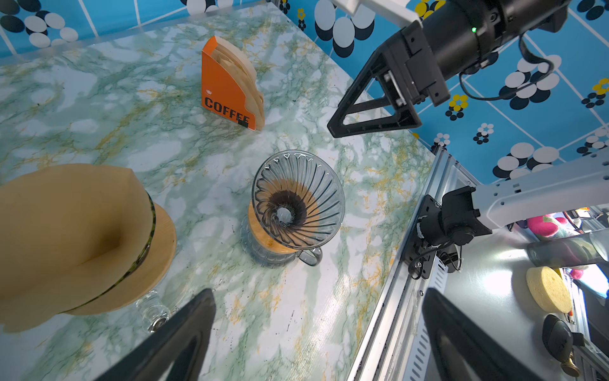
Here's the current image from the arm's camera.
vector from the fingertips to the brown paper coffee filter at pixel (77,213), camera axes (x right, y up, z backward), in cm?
(-19.3, 2.3, -7.7)
